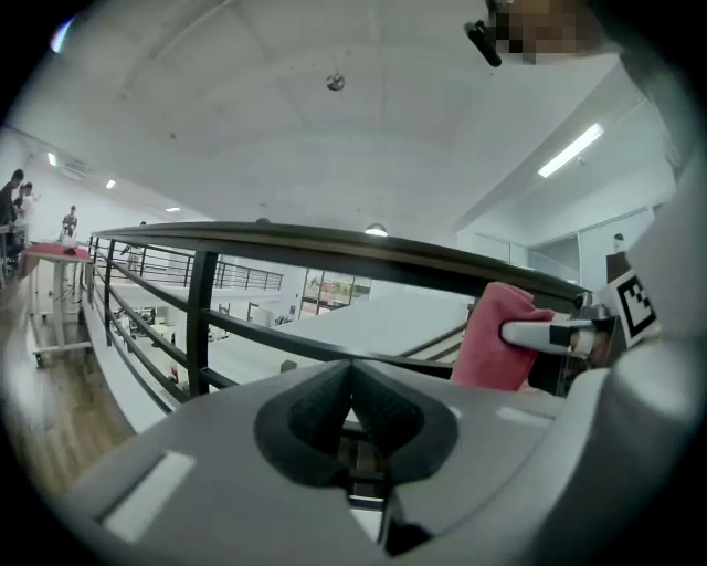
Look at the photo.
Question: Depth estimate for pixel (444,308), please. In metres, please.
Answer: Around 1.56 metres.

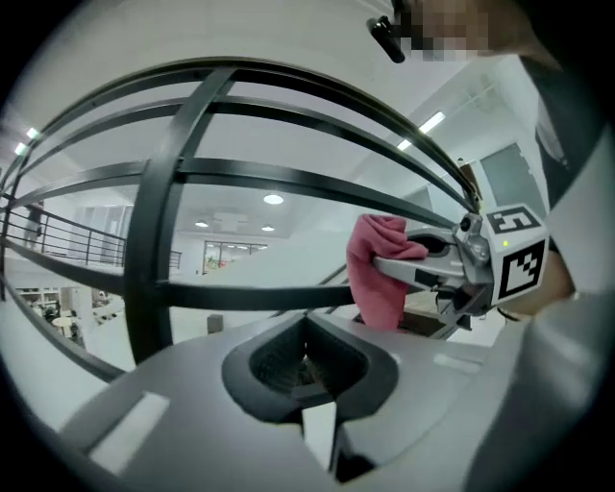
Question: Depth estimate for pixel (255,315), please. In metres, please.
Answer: Around 1.36 metres.

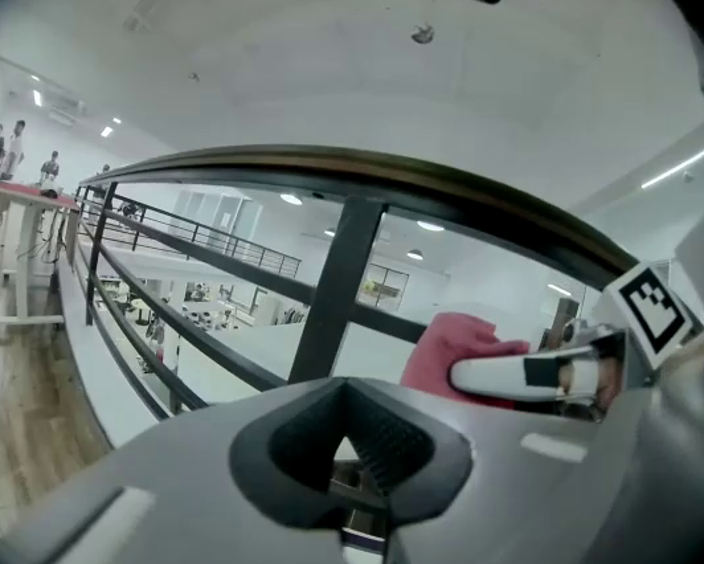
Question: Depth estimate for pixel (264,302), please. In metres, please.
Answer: Around 7.69 metres.

